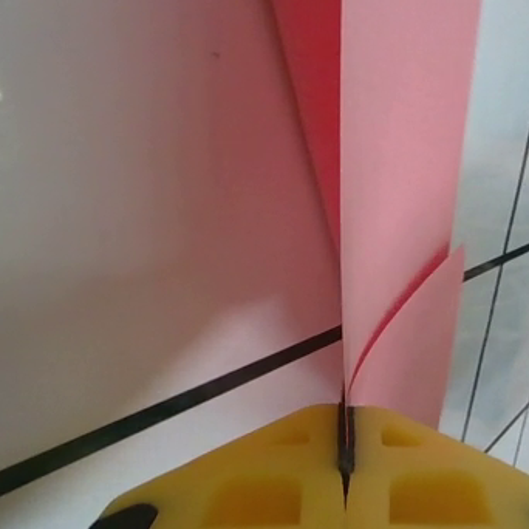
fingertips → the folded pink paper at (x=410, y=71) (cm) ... 8.0
